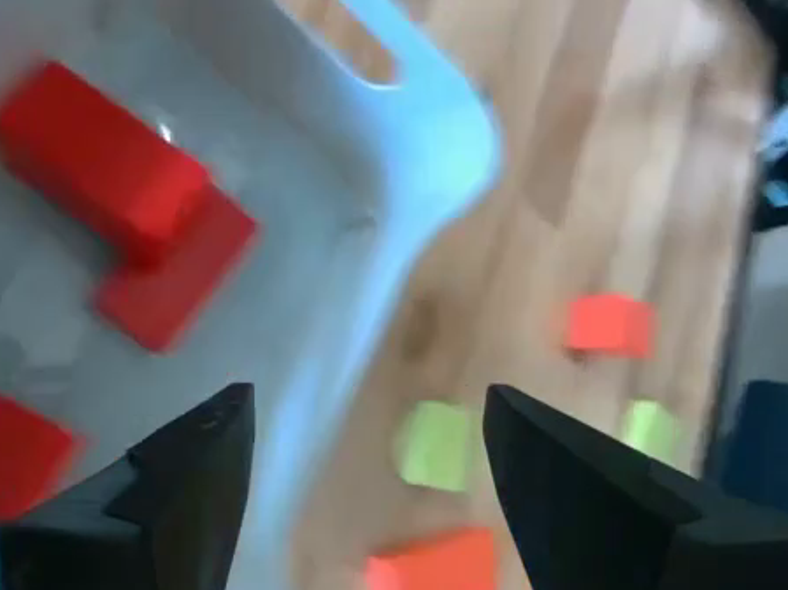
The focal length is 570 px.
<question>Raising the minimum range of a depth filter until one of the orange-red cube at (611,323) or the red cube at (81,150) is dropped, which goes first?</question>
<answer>The red cube</answer>
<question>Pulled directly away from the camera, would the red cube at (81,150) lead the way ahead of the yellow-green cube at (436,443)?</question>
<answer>No</answer>
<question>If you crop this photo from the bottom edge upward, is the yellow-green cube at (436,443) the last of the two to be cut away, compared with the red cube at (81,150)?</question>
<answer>No</answer>
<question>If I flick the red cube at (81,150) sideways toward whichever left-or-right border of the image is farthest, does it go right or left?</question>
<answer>Right</answer>
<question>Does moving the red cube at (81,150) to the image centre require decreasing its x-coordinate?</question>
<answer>No</answer>
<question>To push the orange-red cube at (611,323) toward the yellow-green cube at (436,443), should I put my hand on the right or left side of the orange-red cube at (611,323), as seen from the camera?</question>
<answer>Right</answer>
